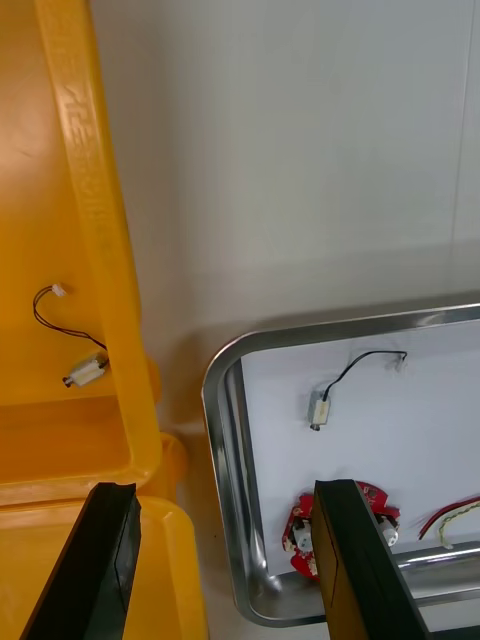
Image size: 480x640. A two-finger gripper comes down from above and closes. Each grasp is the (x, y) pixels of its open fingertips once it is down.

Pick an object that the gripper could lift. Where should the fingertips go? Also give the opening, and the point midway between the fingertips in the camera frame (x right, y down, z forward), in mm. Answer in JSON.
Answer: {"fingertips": [[293, 403], [339, 408]], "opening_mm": 33, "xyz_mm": [59, 65, 268]}

